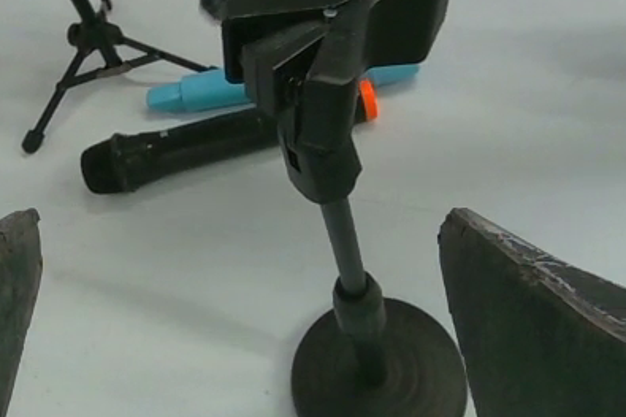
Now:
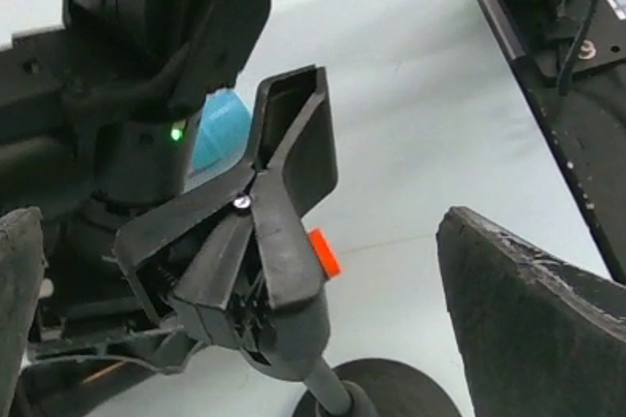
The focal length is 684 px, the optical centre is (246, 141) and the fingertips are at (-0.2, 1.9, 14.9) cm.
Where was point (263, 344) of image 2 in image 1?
[297, 134]
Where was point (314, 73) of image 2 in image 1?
out of view
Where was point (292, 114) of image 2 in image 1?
out of view
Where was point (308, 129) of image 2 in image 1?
out of view
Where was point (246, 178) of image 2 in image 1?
out of view
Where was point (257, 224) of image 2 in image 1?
[329, 33]
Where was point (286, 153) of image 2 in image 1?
out of view
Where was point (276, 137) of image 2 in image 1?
out of view
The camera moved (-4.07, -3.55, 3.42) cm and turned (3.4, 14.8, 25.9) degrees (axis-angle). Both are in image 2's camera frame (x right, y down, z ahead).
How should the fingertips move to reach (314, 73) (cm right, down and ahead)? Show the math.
Same point in image 1: out of view, so can't triangulate
Estimated depth ≈ 19.0 cm
Right of the camera = (x - centre x) · depth / focal length = (314 - 246) · 19.0 / 684 = 1.9 cm
Down from the camera = (y - centre y) · depth / focal length = (73 - 141) · 19.0 / 684 = -1.9 cm
From the fingertips = (right, down, depth) - fingertips = (1.9, -1.9, 19.0) - (-0.2, 1.9, 14.9) = (2.1, -3.8, 4.1) cm
Between the fingers? no
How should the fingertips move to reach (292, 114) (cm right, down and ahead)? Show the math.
Same point in image 1: out of view, so can't triangulate
Estimated depth ≈ 18.4 cm
Right of the camera = (x - centre x) · depth / focal length = (292 - 246) · 18.4 / 684 = 1.2 cm
Down from the camera = (y - centre y) · depth / focal length = (114 - 141) · 18.4 / 684 = -0.7 cm
From the fingertips = (right, down, depth) - fingertips = (1.2, -0.7, 18.4) - (-0.2, 1.9, 14.9) = (1.4, -2.6, 3.5) cm
Between the fingers? no
